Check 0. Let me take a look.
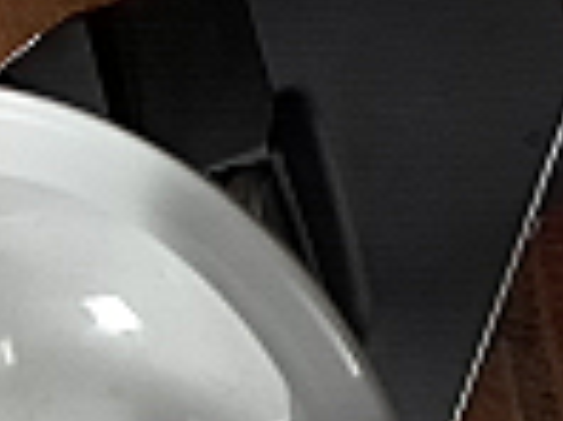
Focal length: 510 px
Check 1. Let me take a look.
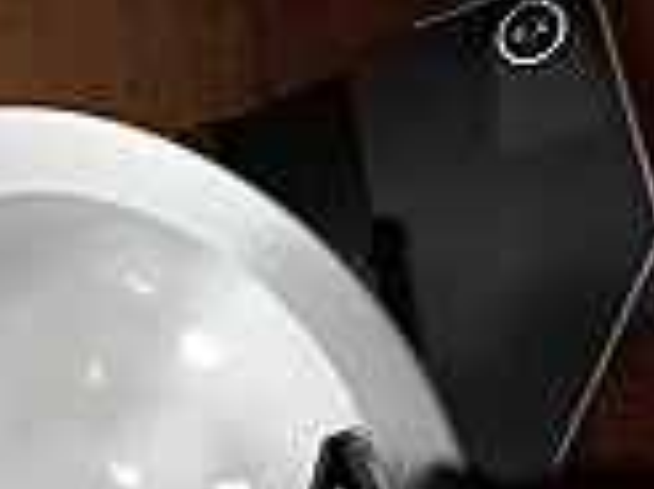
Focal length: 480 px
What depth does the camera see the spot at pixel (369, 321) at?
111 mm
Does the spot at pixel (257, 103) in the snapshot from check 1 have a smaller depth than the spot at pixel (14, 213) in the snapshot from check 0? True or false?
false
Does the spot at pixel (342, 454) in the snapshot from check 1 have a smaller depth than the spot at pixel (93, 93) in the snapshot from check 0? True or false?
true
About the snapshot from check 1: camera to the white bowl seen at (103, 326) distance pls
162 mm
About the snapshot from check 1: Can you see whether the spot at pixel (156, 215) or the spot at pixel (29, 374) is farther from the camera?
the spot at pixel (29, 374)
